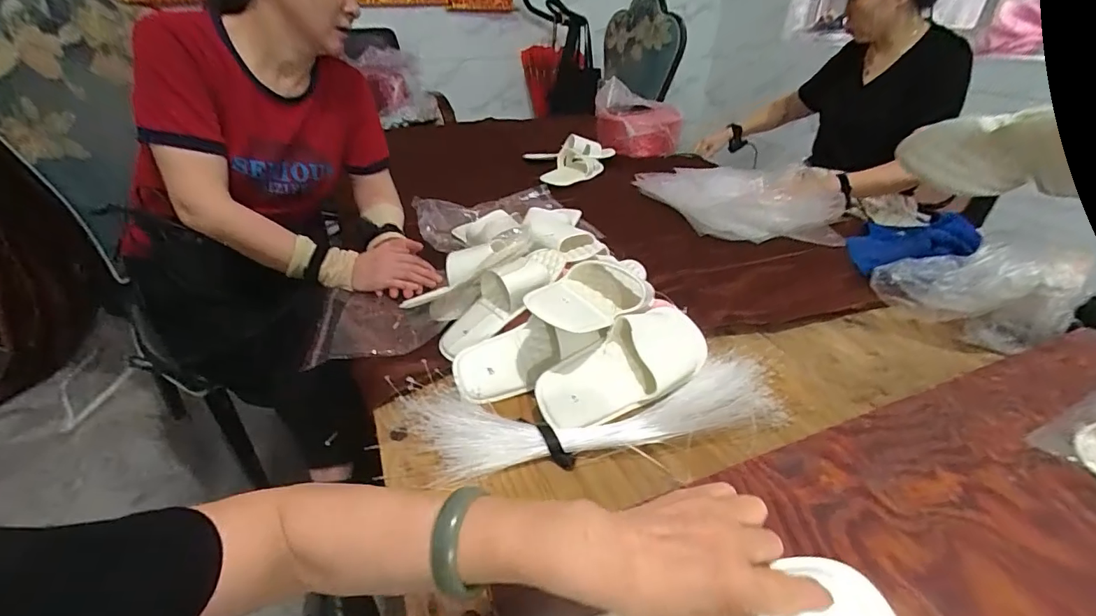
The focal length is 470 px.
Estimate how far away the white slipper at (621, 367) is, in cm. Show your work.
Opposite edges: (538, 407), (698, 328)
True size parallel to the image plane ≈ 23.5 cm
Size in the image = √((698 - 538)² + (407 - 328)²) = 178 px
Depth = focal length × true size / size in the image = 470 × 23.5 / 178 = 62.1 cm
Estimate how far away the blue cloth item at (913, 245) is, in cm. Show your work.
Opposite edges: (848, 255), (975, 227)
True size parallel to the image plane ≈ 27.1 cm
Size in the image = √((975 - 848)² + (255 - 227)²) = 130 px
Depth = focal length × true size / size in the image = 470 × 27.1 / 130 = 98.0 cm
